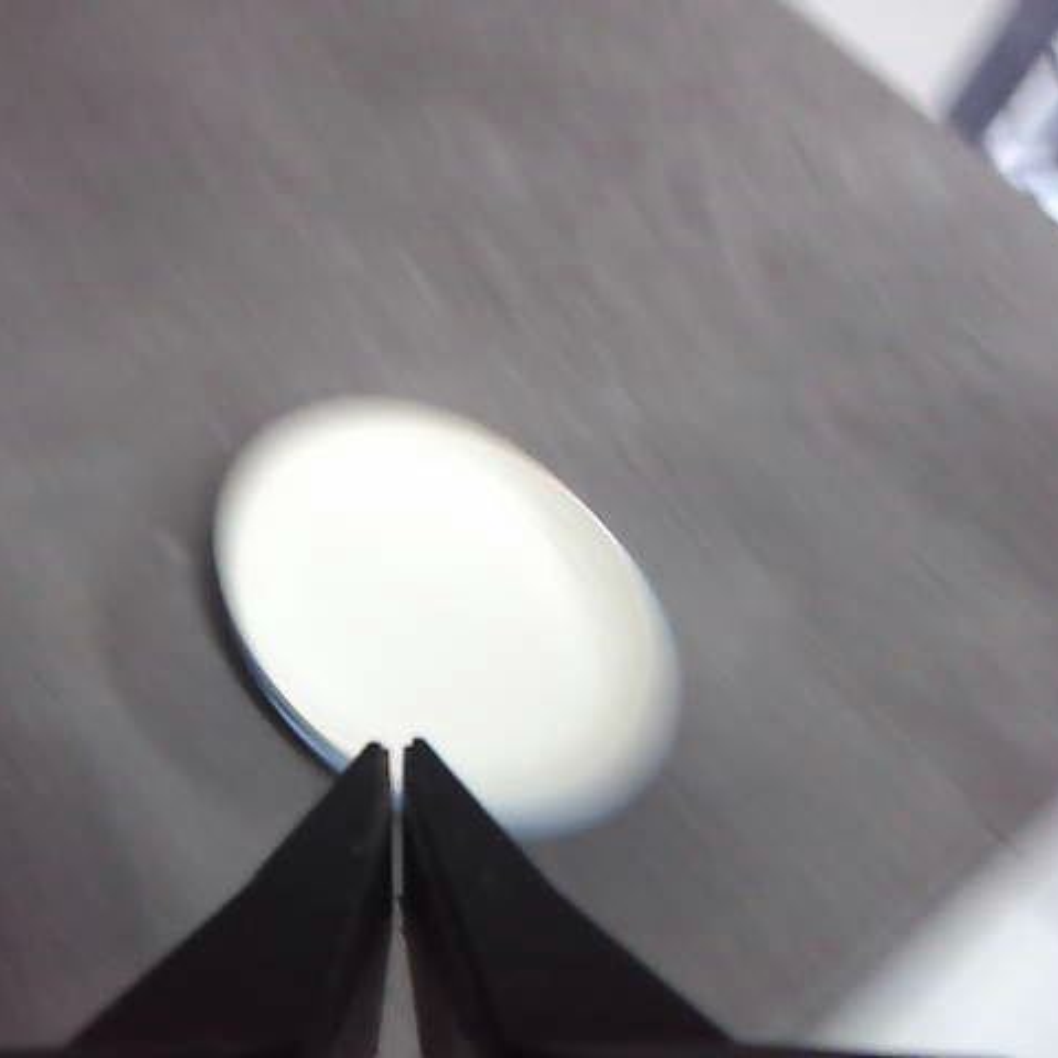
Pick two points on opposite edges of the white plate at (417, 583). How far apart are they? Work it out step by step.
Real size: about 22.9 cm
Edge pixels: (213, 527), (673, 688)
Size in pixels = sqrt((673 - 213)^2 + (688 - 527)^2) = 487 px
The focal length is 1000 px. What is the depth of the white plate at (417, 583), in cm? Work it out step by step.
Distance from the camera = focal length * real size / size in pixels = 1000 * 22.9 / 487 = 47.0 cm
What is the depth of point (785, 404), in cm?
65.1
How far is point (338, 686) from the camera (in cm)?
43.0
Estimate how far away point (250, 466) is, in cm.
50.2
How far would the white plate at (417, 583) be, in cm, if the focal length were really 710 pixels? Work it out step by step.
Distance from the camera = focal length * real size / size in pixels = 710 * 22.9 / 487 = 33.4 cm
